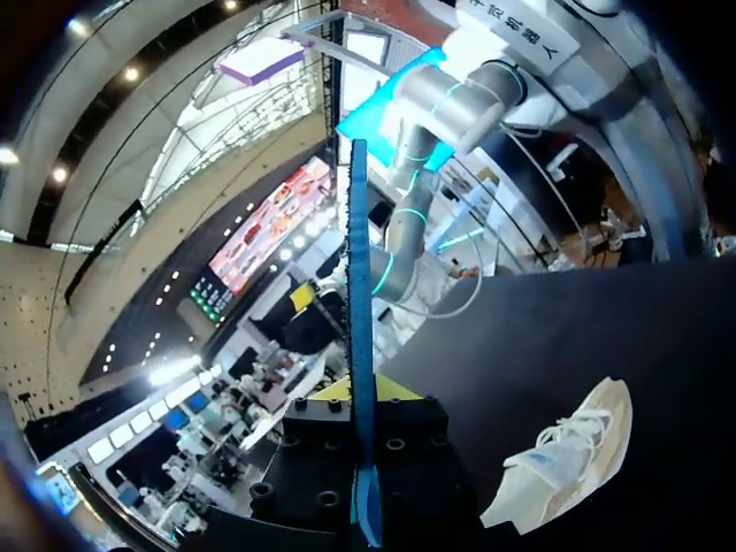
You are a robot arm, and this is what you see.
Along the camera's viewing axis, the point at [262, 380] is 538.2cm out.
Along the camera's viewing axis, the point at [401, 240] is 58.1cm out.
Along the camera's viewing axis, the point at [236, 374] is 601.1cm out.
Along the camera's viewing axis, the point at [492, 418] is 36.4cm out.
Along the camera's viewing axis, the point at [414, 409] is 7.3cm out.
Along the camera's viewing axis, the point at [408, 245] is 57.8cm out.
